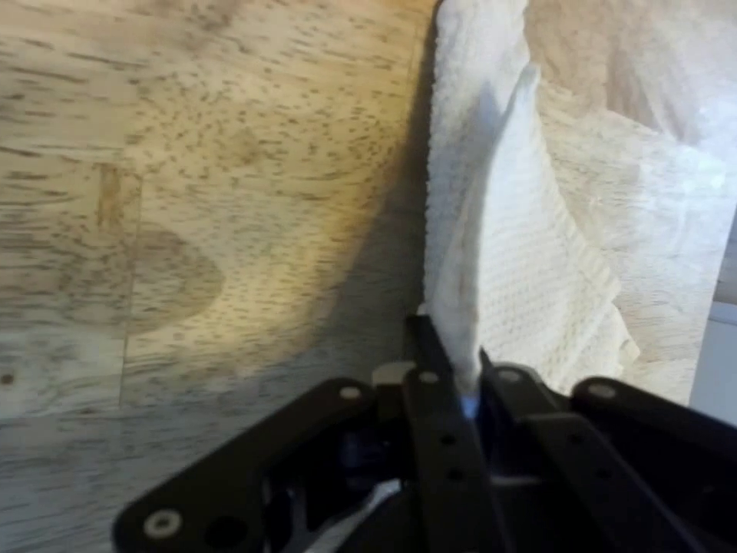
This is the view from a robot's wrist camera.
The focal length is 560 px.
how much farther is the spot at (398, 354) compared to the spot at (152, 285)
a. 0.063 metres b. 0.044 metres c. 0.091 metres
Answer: a
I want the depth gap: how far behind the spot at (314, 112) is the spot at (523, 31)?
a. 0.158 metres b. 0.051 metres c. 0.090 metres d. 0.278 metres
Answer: b
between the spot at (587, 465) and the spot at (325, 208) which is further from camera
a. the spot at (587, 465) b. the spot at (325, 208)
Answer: b
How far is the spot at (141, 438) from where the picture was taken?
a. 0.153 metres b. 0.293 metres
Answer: a
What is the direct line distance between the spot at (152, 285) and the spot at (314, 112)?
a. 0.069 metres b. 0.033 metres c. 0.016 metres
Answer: a
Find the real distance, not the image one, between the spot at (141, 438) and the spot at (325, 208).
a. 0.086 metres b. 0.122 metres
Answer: a
